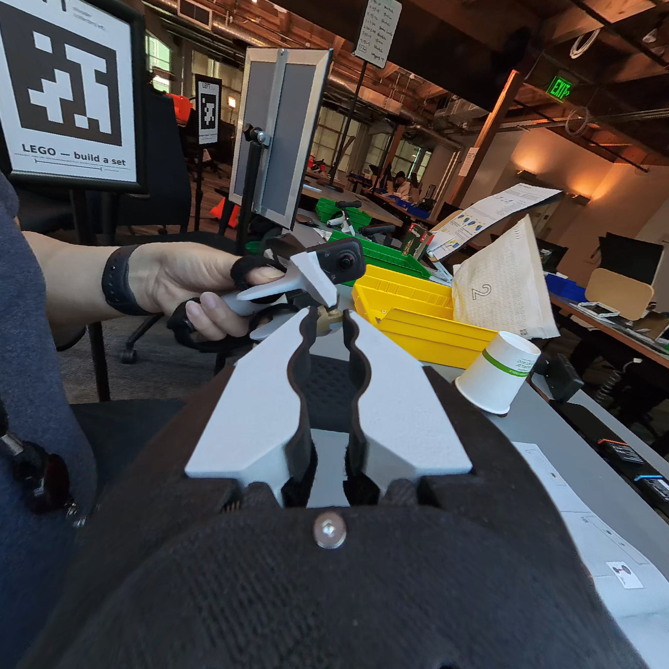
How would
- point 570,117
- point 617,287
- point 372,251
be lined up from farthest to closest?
point 570,117 > point 617,287 > point 372,251

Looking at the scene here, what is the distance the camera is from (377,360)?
98mm

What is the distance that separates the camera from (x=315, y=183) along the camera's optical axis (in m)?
2.240

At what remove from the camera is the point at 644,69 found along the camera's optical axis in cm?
370.5

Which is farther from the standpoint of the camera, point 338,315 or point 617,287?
point 617,287

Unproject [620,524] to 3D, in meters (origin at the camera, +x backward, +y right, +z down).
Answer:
(-0.354, 0.361, 0.239)

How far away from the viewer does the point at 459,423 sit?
7.5 cm

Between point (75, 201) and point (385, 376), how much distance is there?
0.796 meters

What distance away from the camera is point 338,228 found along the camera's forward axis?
1508 millimetres

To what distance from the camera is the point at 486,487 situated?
0.060 metres

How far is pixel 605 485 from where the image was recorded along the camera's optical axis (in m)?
0.406

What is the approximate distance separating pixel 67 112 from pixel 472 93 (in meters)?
5.586

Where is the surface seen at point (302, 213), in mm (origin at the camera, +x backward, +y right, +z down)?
(-1602, -182, -691)

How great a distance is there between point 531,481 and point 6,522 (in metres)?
0.261

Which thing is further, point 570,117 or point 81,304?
point 570,117

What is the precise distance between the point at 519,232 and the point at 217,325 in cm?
61.3

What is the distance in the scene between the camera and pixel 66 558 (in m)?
0.198

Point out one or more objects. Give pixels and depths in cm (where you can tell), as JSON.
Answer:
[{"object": "paper bag", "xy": [503, 286], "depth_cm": 56.5}, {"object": "yellow bin", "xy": [416, 318], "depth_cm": 47.9}, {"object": "upturned paper cup", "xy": [499, 369], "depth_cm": 42.4}, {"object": "green bin", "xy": [383, 253]}]
